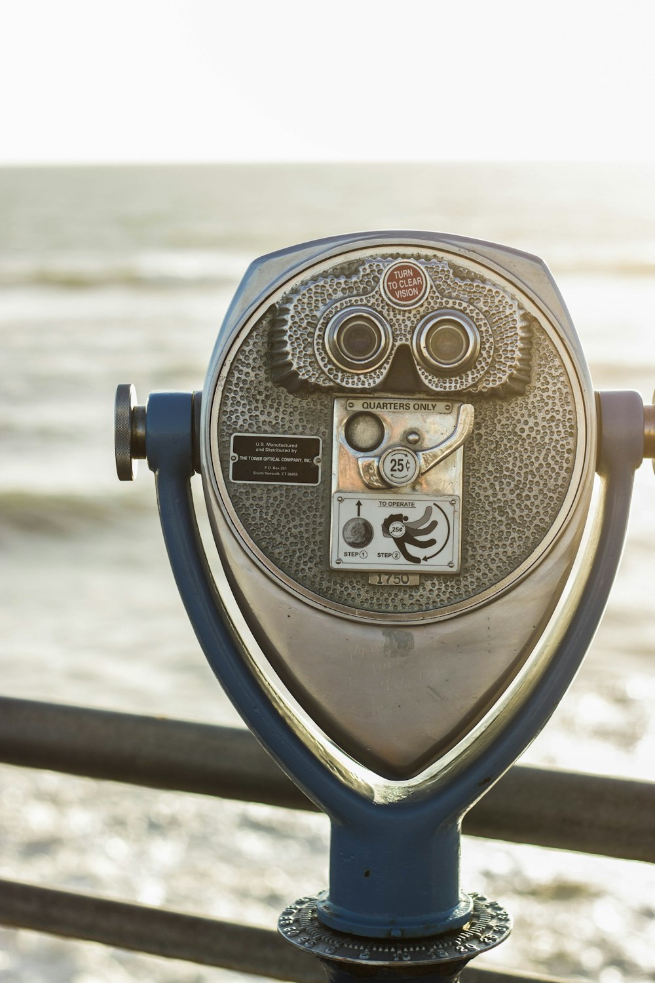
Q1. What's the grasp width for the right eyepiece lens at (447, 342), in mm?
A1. roughly 48 millimeters

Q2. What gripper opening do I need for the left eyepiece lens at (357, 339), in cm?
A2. About 5.0 centimeters across.

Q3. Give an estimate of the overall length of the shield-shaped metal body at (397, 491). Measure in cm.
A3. It comes to about 42.5 centimeters.

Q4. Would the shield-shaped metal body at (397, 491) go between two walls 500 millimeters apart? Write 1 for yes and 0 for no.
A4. 1

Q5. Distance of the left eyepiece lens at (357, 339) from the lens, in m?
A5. Roughly 1.327 meters.

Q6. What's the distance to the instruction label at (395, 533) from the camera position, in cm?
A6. Estimated at 132.9 centimeters.

